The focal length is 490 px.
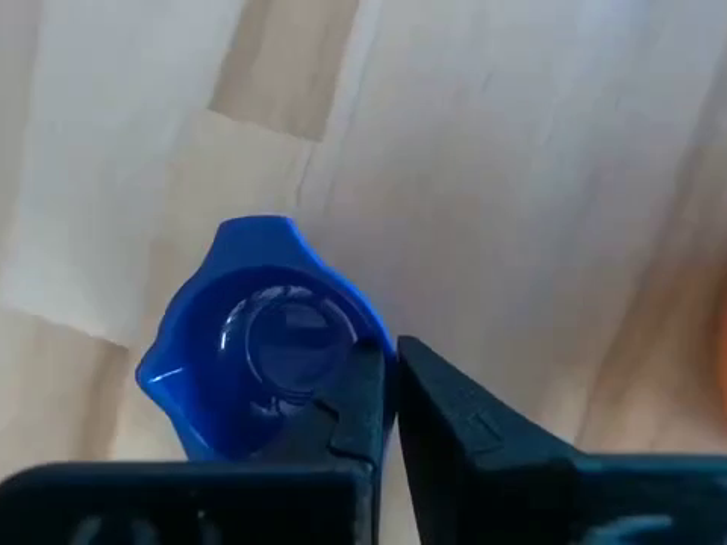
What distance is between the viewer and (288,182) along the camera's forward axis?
12.6cm

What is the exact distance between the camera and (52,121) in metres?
0.13

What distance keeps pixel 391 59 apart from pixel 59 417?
13.8 centimetres

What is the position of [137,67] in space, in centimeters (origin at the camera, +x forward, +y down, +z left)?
(12.6, -5.4, 5.9)

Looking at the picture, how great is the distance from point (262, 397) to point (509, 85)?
9.6 centimetres

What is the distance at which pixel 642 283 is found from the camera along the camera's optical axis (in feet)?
0.40

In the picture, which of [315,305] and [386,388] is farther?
[315,305]

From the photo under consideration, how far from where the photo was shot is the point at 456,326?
12.7cm

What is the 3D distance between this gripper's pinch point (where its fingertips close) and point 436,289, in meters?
0.03

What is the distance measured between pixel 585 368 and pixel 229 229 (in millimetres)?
93

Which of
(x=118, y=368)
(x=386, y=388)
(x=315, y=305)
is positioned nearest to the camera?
(x=386, y=388)

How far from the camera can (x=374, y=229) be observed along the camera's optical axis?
126 mm

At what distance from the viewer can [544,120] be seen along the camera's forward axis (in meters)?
0.12

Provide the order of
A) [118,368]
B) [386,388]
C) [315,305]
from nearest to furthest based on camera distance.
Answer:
1. [386,388]
2. [315,305]
3. [118,368]

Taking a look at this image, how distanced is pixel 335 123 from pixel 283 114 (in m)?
0.01

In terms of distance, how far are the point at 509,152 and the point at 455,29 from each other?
0.03m

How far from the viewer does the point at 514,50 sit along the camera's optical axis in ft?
0.38

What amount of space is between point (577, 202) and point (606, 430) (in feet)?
0.19

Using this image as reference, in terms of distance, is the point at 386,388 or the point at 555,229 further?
the point at 555,229

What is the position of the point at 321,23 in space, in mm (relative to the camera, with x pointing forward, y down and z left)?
(120, -61, 10)

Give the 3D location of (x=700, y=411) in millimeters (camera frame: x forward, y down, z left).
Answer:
(124, 34, -83)

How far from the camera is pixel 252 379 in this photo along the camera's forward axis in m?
0.12

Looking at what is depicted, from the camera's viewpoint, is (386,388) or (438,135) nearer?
(386,388)

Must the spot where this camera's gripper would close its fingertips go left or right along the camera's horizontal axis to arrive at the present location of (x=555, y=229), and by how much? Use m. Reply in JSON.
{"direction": "right", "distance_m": 0.040}

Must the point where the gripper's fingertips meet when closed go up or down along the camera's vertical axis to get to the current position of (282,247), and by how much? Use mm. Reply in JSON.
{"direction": "up", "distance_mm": 24}

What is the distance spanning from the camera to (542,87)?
11.7cm

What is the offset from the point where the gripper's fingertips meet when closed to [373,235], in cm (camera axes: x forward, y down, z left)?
(1.6, -2.8, 0.4)
